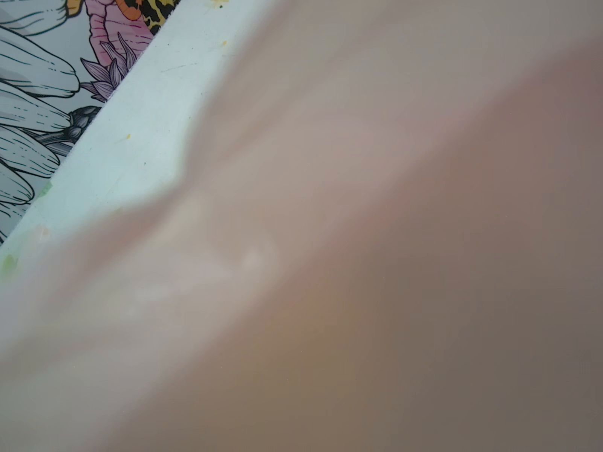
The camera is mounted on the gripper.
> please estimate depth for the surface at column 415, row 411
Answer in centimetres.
The camera is 6.9 cm from the surface at column 415, row 411.
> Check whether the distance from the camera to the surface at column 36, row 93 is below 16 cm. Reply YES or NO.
NO.
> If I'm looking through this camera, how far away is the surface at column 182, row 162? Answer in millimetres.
Around 203 mm.
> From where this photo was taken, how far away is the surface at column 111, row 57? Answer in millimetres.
296 mm from the camera.
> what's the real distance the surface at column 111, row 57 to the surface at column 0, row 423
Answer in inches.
13.5 in or so.
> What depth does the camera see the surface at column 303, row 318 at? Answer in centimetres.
Depth: 14.4 cm.
